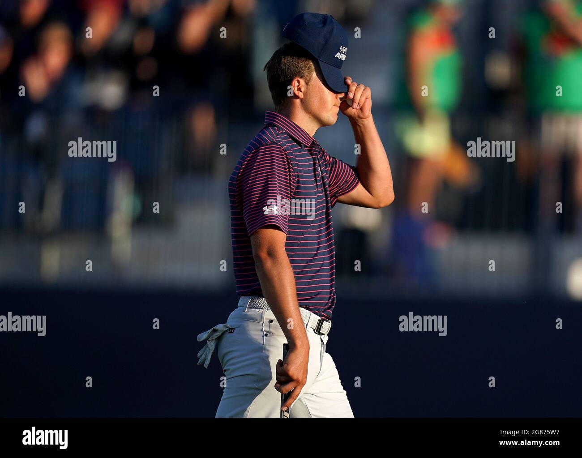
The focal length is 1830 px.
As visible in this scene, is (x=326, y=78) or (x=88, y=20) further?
(x=88, y=20)

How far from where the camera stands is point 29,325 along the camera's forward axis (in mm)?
13055

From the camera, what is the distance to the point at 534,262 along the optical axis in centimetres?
1266

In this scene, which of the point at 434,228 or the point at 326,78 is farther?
the point at 434,228

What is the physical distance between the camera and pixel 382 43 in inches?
520

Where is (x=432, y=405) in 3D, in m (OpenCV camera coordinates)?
(0.91, 1.14, 11.75)

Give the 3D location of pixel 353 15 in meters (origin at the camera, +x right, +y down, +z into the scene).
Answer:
(0.45, -1.56, 13.32)

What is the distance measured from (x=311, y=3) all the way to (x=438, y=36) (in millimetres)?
958

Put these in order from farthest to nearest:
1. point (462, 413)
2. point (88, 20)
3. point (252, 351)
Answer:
1. point (88, 20)
2. point (462, 413)
3. point (252, 351)

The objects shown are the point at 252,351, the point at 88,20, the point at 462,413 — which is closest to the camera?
the point at 252,351

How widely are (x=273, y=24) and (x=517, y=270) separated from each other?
8.35ft

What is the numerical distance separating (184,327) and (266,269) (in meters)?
7.08

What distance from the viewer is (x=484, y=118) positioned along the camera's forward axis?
12812 mm

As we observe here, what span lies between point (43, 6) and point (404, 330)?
3968 millimetres

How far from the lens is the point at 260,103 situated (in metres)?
13.1

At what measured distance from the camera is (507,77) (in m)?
12.9

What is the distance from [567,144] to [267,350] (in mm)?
6990

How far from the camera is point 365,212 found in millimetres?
12781

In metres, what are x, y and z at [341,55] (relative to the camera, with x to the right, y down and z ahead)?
(0.18, -0.62, 6.50)

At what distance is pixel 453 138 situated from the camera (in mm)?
12805

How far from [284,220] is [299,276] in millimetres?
304

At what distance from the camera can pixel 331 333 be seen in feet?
40.2
